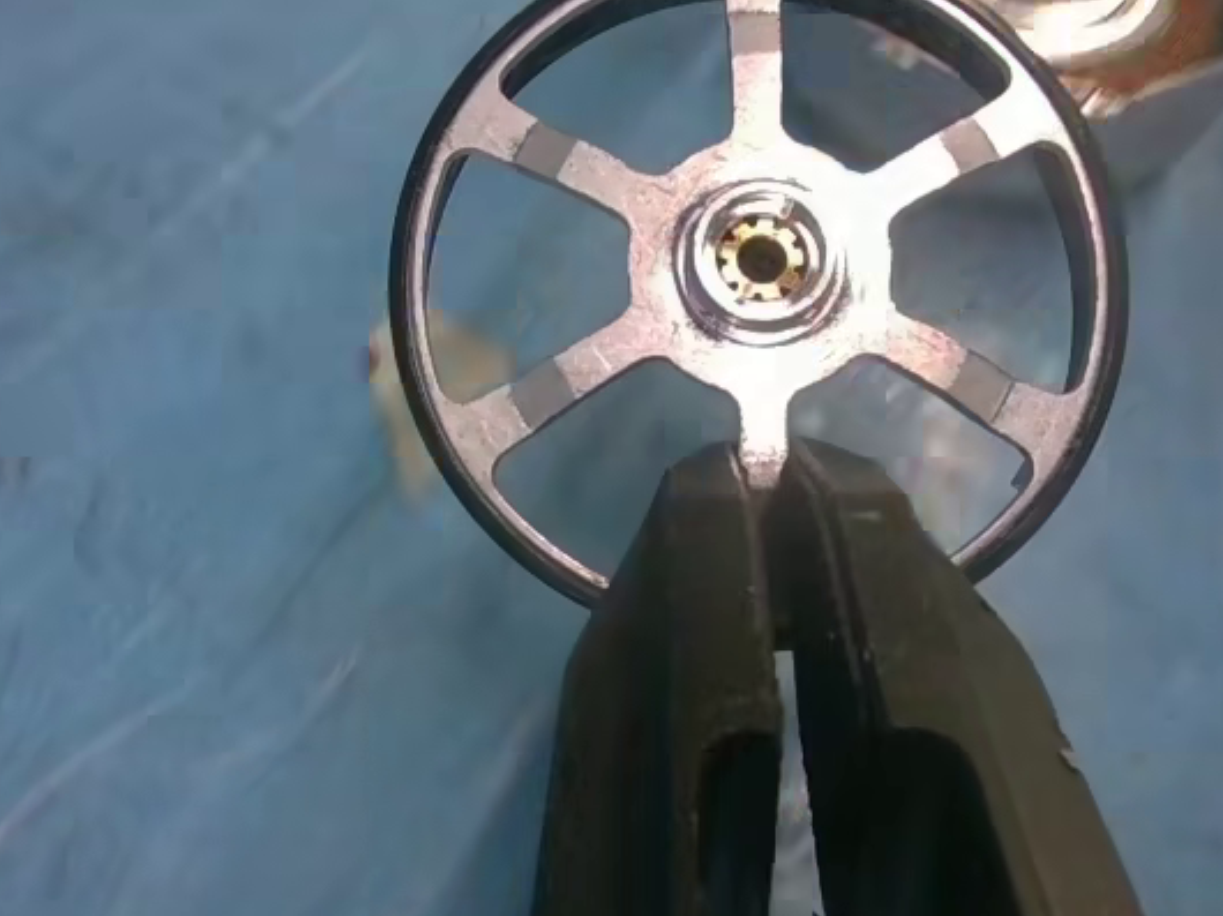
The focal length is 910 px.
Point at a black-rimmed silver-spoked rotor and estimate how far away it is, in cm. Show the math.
Pixel: (760, 241)
Edge pixels: (393, 284), (1118, 237)
Size in the image = √((1118 − 393)² + (284 − 237)²) = 727 px
Physical size ≈ 7.7 cm
Depth = focal length × physical size / size in the image = 910 × 7.7 / 727 = 9.6 cm
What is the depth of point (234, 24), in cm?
19.2
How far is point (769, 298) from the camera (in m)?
0.096
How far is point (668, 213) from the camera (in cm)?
9.7
